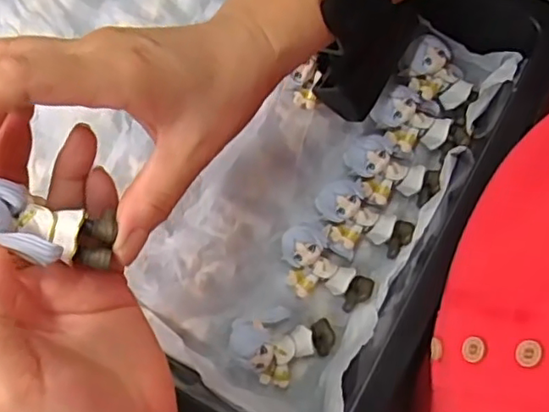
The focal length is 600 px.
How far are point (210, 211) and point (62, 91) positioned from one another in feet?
0.580

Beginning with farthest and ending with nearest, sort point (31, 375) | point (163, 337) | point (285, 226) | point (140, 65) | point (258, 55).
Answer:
point (285, 226) → point (163, 337) → point (258, 55) → point (140, 65) → point (31, 375)

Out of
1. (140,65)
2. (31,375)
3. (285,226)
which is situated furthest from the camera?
(285,226)

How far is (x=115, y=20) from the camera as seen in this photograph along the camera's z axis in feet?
1.367

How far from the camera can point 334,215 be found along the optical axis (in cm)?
37.5

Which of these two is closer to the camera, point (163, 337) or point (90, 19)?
point (163, 337)

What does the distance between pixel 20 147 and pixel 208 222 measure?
0.509 feet

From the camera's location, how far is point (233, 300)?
38.5cm

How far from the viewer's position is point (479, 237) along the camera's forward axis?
0.286 metres

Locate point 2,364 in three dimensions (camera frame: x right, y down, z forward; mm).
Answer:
(-89, 52, 198)

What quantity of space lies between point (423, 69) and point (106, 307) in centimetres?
25.3

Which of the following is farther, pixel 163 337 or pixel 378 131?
pixel 378 131

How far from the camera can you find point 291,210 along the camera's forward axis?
0.394 m

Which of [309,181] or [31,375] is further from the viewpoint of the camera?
[309,181]

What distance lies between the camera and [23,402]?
0.660 feet

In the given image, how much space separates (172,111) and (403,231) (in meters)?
0.190

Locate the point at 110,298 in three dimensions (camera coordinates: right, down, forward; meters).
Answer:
(-0.071, 0.040, 0.262)

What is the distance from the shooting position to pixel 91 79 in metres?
0.230

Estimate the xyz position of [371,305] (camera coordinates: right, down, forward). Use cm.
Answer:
(6.0, 6.2, 37.2)

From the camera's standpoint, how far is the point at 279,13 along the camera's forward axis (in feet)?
0.947

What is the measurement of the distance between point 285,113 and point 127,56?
184mm

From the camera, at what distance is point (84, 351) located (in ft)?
0.803

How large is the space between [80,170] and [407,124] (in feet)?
0.712
